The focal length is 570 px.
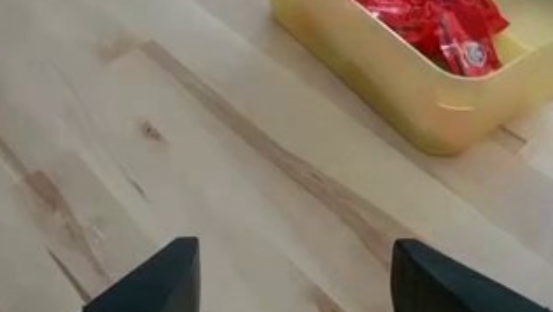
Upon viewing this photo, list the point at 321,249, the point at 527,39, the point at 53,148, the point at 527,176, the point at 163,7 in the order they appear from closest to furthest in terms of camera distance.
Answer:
the point at 321,249, the point at 527,176, the point at 53,148, the point at 527,39, the point at 163,7

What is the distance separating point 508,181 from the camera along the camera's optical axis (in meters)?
0.301

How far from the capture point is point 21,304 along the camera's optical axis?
264 millimetres

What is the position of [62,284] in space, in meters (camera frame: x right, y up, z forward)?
(-0.104, -0.062, 0.271)

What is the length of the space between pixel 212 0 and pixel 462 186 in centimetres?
21.7

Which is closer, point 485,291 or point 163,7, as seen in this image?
point 485,291

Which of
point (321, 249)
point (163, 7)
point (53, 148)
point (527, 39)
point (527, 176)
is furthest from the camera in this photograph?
point (163, 7)

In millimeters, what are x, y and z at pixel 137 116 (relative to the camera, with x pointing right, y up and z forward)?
(-83, 23, 338)

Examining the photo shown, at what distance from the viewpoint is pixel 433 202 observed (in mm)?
294

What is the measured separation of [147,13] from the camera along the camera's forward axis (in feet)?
1.309

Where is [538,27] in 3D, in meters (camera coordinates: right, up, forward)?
(0.158, 0.078, 0.352)

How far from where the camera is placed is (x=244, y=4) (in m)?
0.402

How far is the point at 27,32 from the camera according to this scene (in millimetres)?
391

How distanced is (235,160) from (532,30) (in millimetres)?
200

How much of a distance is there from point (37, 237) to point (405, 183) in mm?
193

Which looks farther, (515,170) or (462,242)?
(515,170)

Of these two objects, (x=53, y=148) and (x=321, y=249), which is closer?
(x=321, y=249)

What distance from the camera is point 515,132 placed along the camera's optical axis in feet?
1.055

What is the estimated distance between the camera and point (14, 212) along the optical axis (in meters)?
0.297

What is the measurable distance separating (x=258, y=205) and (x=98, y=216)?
0.274 ft

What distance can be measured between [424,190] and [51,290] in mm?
193

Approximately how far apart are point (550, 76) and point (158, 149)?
8.42 inches

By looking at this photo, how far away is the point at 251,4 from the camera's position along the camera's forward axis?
0.402 m
